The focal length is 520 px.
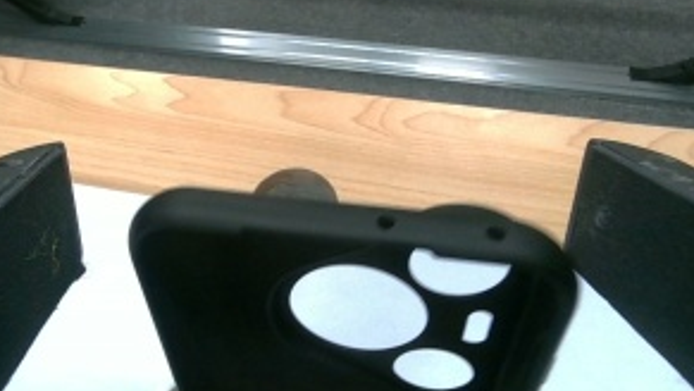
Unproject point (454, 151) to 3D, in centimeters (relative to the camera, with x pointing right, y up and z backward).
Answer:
(6.1, 2.6, -31.0)

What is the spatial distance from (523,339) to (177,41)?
128.9 centimetres

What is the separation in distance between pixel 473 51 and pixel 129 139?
3.534 ft

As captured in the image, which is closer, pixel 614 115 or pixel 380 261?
pixel 380 261

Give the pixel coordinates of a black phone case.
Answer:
(354,339)

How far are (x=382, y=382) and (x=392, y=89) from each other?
112.5 cm

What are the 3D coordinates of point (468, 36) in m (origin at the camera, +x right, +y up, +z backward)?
(0.289, 0.383, -1.274)

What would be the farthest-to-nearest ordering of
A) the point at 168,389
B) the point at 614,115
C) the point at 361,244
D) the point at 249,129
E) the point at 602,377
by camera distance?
1. the point at 614,115
2. the point at 249,129
3. the point at 602,377
4. the point at 168,389
5. the point at 361,244

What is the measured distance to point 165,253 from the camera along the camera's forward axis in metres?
0.090

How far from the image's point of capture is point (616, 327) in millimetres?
240

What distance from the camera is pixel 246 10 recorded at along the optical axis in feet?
4.344

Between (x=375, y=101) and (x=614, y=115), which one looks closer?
(x=375, y=101)

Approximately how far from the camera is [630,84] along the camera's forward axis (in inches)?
47.88

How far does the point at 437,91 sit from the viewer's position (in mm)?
1198

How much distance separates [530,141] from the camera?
315 millimetres

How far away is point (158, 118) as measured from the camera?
0.321 meters

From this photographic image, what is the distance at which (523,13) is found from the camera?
1.311 metres

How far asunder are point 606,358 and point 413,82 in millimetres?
1030
